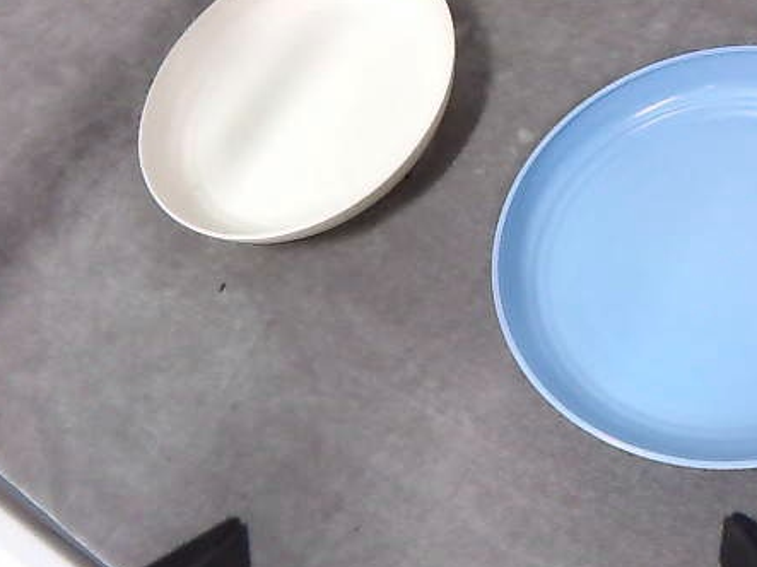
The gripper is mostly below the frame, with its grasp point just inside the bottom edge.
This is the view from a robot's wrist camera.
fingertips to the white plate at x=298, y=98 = left by 11.3 cm; up by 4.9 cm; forward by 38.8 cm
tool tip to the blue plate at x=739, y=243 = 26.3 cm
